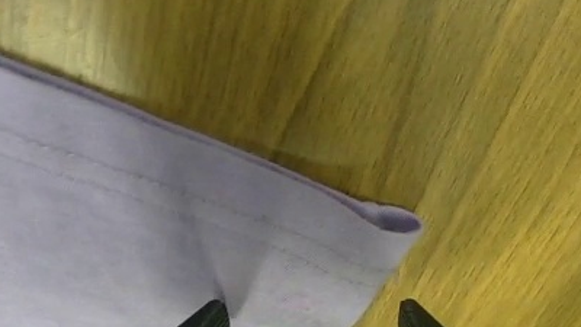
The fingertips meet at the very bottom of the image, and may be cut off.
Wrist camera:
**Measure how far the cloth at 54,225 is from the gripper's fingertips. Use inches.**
The Euclidean distance from the gripper fingertips to the cloth at 54,225 is 2.6 in.

